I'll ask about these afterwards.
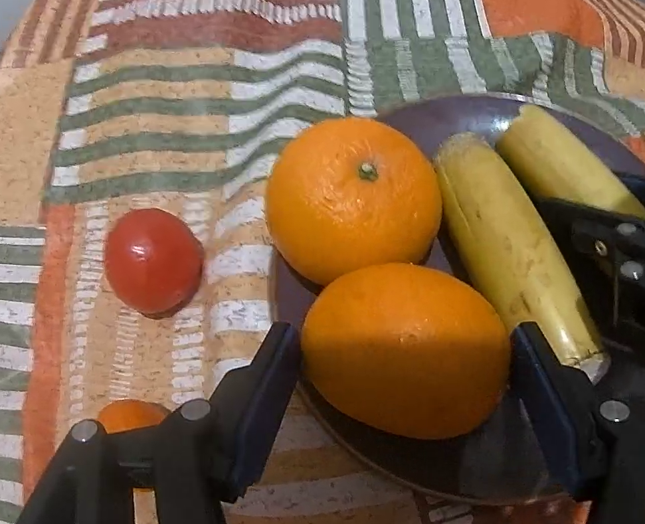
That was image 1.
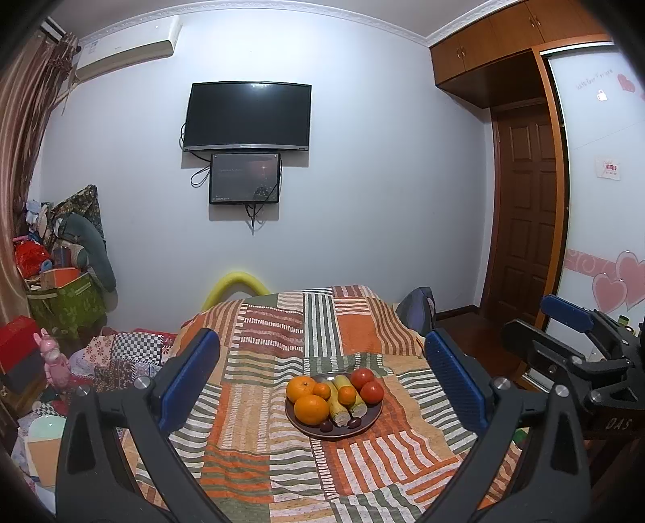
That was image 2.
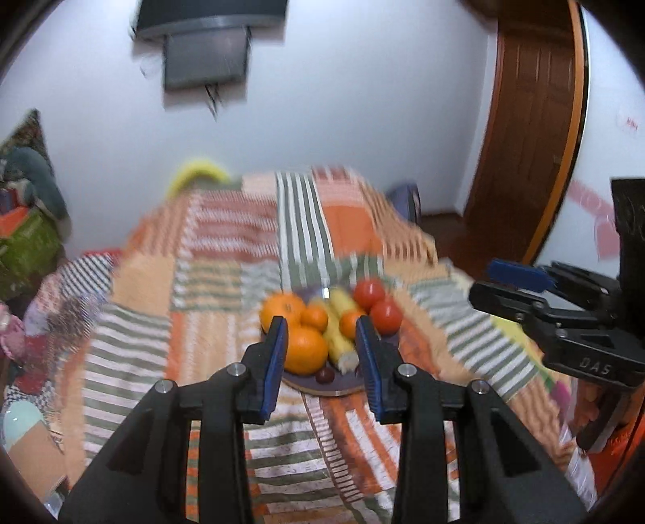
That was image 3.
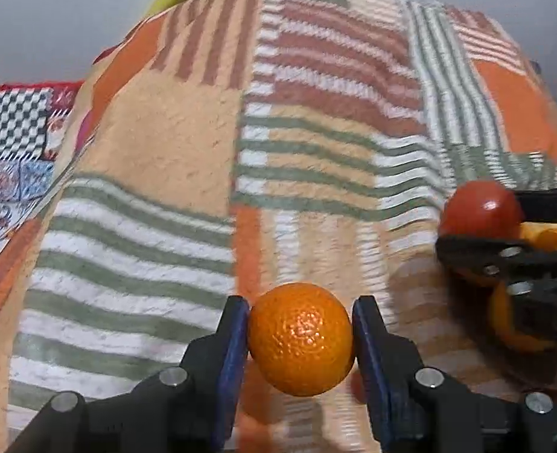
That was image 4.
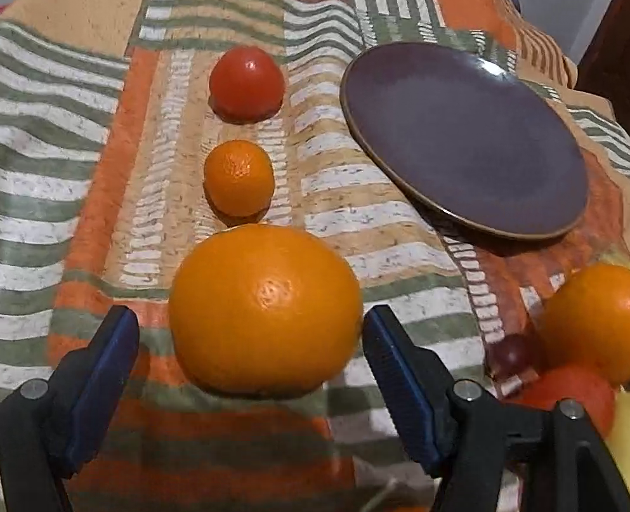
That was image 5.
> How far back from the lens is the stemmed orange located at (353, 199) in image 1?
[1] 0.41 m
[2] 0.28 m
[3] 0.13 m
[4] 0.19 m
[3] 0.13 m
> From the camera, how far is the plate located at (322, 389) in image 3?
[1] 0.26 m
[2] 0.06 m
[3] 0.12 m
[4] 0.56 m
[1] 0.26 m
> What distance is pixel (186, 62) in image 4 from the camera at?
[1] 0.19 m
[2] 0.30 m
[2] 0.30 m
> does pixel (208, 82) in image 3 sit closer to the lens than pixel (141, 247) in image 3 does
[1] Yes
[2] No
[2] No
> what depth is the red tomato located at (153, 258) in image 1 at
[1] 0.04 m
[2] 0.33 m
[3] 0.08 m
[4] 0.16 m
[4] 0.16 m
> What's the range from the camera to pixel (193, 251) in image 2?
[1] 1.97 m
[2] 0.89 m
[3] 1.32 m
[3] 1.32 m
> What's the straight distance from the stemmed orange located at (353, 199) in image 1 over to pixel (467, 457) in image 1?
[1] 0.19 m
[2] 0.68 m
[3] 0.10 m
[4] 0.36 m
[3] 0.10 m
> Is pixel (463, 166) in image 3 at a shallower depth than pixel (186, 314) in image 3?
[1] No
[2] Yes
[1] No
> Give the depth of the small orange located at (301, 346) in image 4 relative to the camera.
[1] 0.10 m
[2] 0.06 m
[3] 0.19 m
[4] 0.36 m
[1] 0.10 m
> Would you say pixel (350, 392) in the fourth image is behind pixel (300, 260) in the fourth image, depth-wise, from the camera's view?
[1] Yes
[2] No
[2] No
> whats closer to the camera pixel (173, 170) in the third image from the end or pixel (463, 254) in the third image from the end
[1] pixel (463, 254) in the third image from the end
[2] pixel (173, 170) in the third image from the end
[2] pixel (173, 170) in the third image from the end
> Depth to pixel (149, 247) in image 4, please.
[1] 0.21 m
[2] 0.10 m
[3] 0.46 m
[1] 0.21 m
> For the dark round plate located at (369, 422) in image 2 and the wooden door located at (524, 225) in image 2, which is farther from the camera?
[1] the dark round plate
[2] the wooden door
[2] the wooden door
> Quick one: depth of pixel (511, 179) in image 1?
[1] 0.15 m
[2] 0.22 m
[1] 0.15 m
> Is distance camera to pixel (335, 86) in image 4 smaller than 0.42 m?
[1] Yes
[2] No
[1] Yes
